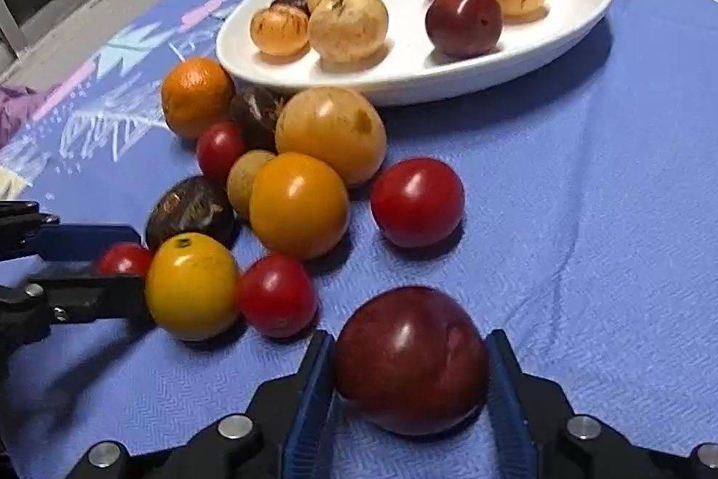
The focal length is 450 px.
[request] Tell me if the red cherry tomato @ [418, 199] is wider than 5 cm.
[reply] no
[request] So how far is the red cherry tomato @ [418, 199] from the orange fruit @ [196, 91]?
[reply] 14.9 cm
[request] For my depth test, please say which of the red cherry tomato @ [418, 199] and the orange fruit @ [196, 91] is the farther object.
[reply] the orange fruit
